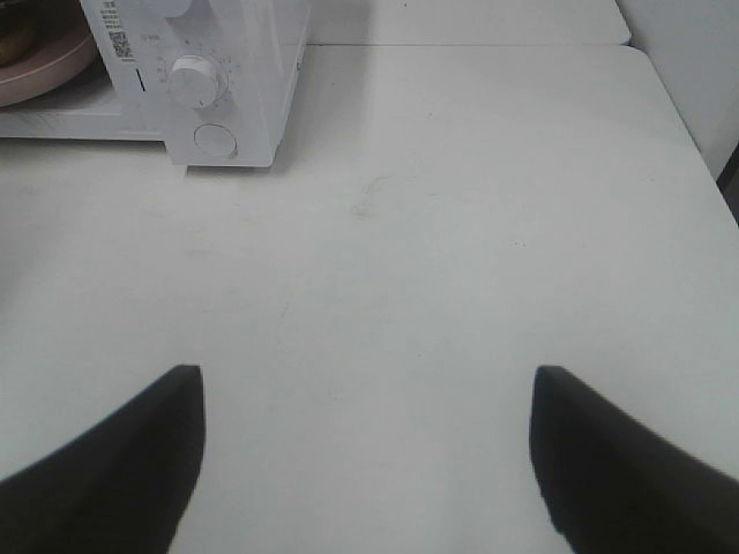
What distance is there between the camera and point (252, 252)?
474 mm

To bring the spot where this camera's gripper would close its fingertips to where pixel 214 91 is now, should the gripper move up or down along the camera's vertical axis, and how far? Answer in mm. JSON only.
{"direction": "up", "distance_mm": 158}

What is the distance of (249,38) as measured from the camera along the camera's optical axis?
43.6cm

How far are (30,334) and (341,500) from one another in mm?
260

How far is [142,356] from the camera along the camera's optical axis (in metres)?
0.41

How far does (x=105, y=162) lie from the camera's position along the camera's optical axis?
555 millimetres

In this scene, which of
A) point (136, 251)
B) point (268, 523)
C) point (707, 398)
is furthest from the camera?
point (136, 251)

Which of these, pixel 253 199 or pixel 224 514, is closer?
pixel 224 514

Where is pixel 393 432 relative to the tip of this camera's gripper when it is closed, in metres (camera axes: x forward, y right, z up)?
(0.245, 0.014, -0.081)

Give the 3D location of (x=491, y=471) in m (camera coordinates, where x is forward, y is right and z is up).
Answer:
(0.346, 0.072, -0.129)

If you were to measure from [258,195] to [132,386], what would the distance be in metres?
0.20

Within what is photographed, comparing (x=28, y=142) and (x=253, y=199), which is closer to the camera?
(x=253, y=199)

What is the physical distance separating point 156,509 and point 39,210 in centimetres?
49.9

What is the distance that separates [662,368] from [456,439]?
15.0 centimetres

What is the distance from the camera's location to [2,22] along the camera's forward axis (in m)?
0.52

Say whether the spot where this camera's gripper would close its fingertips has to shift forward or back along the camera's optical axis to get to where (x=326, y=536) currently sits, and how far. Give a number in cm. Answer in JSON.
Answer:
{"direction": "forward", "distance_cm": 20.5}

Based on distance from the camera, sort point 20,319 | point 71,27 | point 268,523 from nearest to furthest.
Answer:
point 268,523
point 20,319
point 71,27

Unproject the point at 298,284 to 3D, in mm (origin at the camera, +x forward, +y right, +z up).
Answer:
(449, -56, -23)

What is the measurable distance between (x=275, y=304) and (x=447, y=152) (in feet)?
0.76

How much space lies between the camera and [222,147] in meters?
0.51

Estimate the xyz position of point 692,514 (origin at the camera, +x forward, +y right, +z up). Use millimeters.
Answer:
(69, 38, -31)

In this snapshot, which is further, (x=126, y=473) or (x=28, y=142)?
(x=28, y=142)

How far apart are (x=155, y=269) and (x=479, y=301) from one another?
25.7 centimetres

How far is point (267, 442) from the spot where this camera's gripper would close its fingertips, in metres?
0.27

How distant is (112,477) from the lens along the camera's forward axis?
7.6 cm

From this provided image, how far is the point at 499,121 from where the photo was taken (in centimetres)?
58.5

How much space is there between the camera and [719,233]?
0.47 m
